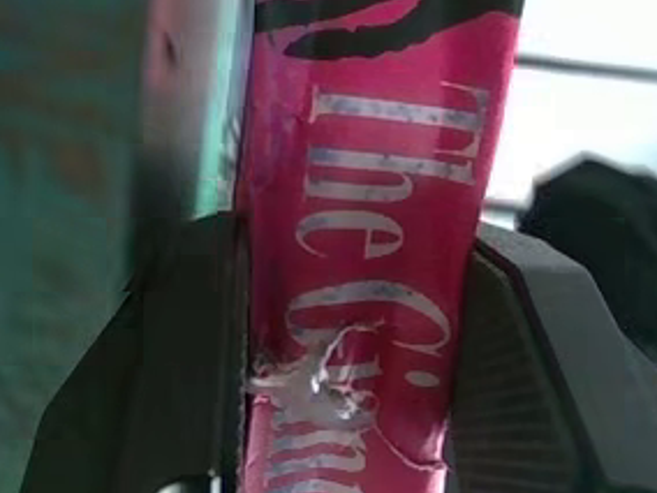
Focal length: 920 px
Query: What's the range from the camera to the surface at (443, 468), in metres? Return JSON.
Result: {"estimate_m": 0.097}
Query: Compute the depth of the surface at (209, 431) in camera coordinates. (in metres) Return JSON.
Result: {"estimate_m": 0.065}
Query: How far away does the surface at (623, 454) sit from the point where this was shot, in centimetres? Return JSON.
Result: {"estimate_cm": 6.5}
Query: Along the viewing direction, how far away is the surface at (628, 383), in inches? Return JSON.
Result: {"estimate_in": 2.8}
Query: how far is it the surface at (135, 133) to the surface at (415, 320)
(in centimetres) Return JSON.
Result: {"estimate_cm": 3.9}
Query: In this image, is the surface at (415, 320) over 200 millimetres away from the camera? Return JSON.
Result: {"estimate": false}
